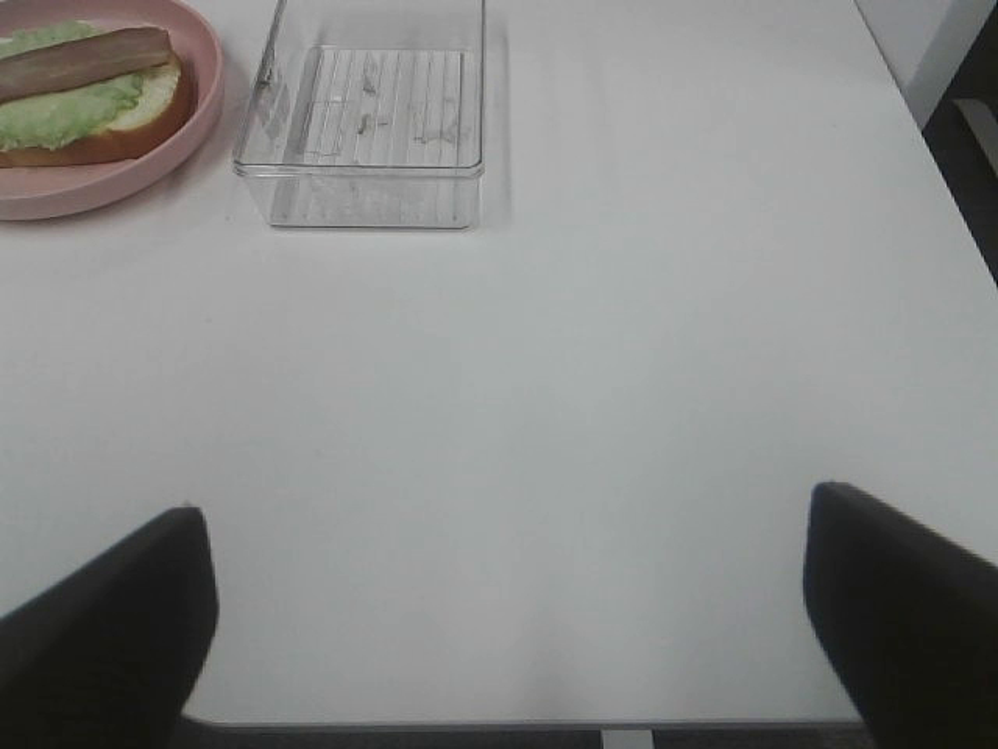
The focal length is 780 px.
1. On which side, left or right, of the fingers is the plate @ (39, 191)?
Left
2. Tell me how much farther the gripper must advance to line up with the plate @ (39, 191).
35.8 cm
